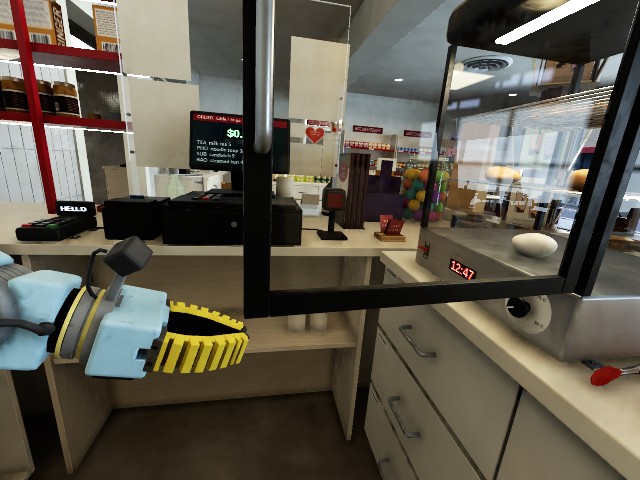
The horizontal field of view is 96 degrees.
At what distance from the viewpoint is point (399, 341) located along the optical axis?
86.2 centimetres

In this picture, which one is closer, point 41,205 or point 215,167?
point 215,167

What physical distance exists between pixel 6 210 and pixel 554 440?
1.808 metres

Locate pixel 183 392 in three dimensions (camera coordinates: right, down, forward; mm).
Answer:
(-632, 707, 1338)

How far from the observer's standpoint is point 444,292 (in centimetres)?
34.1

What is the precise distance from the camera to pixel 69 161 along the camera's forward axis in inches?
77.12

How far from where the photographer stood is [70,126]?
1191mm

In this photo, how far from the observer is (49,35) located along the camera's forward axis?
3.691 ft

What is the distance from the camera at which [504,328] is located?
523 millimetres

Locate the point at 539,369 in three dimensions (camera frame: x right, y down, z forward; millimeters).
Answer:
(318, 188, 418)

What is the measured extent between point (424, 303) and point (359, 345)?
0.836 metres

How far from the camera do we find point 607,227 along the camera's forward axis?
14.96 inches

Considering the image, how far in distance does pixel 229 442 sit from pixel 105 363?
119.9 centimetres

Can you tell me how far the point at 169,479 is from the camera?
1033 millimetres

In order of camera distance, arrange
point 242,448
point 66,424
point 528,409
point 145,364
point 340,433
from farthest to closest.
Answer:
point 340,433, point 242,448, point 66,424, point 528,409, point 145,364

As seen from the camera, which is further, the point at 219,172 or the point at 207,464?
the point at 219,172

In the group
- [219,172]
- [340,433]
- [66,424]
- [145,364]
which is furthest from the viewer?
[219,172]

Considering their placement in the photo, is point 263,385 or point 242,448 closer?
point 242,448

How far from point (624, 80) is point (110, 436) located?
5.787 feet

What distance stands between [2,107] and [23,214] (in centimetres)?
46.2

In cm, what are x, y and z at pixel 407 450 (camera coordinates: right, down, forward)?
(24.4, 58.7, 80.5)

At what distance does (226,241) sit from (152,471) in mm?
917

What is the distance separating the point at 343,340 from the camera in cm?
111.8
